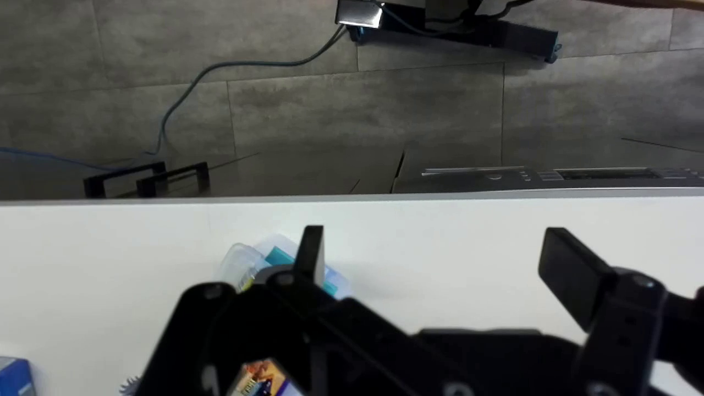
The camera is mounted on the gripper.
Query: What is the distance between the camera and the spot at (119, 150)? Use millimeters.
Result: Approx. 1591 mm.
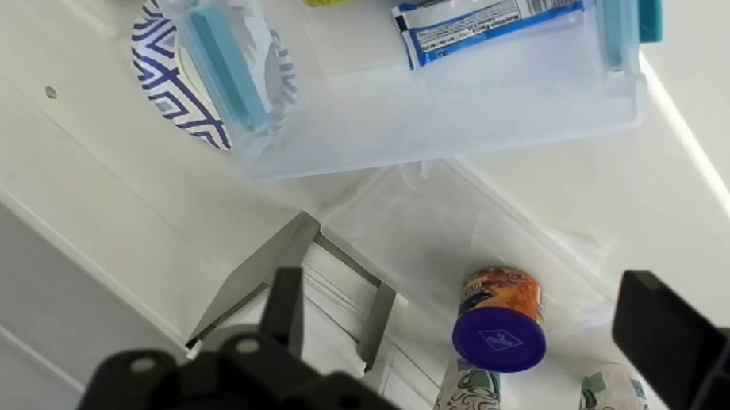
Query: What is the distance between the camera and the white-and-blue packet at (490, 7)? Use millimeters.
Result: Approx. 434 mm.
